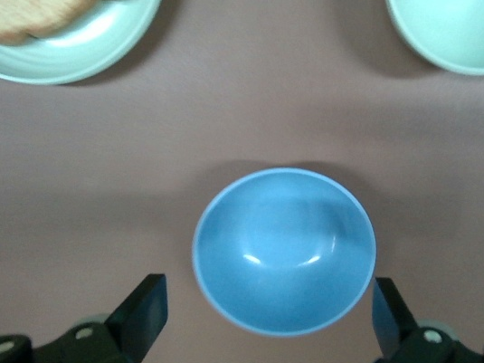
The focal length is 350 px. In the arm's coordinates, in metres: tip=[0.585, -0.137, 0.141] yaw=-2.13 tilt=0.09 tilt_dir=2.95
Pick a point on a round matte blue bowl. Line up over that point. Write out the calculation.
Round matte blue bowl: pixel (284, 249)
Where the gripper would land: (275, 208)
Error right in the image ≈ 0.006 m
Error up in the image ≈ -0.038 m
Image right, in the arm's axes = (cos(yaw), sin(yaw)) = (cos(-2.13), sin(-2.13)) = (-0.531, -0.848)
Image up, in the arm's axes = (-sin(yaw), cos(yaw)) = (0.848, -0.531)
Move = error right × image right + error up × image up = 0.006 × (-0.531, -0.848) + (-0.038) × (0.848, -0.531) = (-0.035, 0.015) m
Goal = tip + move = (0.585, -0.137) + (-0.035, 0.015) = (0.550, -0.122) m
Distance to move = √((-0.035)² + 0.015²) = 0.038 m
Already lined up (within 0.02 m)? 0.038 ≥ 0.02, so no
